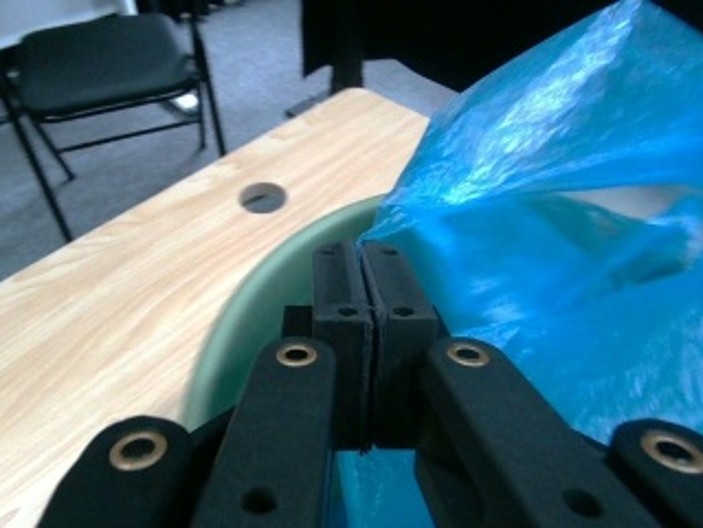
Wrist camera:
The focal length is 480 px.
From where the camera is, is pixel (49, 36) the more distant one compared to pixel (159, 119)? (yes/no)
no
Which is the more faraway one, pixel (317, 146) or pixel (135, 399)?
Pixel (317, 146) is deeper.
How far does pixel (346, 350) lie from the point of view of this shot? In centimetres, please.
Pixel (346, 350) sits about 8.0 cm away.
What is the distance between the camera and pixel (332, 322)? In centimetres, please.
Pixel (332, 322) sits about 7.9 cm away.
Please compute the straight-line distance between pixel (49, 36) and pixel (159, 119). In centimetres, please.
Roughly 51.5 cm.
